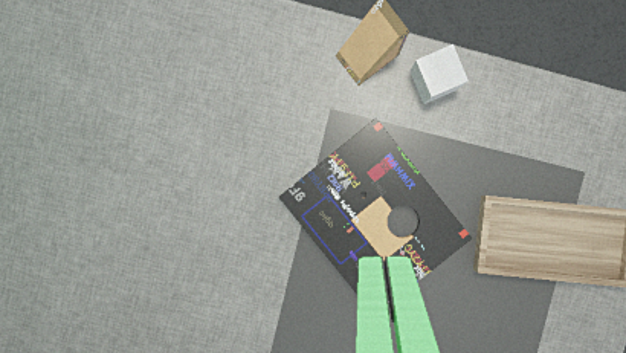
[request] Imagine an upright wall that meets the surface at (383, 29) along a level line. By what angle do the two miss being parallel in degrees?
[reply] Roughly 39 degrees
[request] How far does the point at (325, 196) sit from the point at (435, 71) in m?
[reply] Roughly 0.171 m
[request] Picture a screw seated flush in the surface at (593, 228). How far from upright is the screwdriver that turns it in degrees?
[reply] Roughly 0 degrees
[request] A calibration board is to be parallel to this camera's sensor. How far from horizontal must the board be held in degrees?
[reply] Roughly 4 degrees
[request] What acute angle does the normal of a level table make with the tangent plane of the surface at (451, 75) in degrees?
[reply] Roughly 90 degrees
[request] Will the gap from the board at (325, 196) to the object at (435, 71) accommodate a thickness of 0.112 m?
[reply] No
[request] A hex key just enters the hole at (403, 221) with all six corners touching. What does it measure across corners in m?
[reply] Roughly 0.036 m
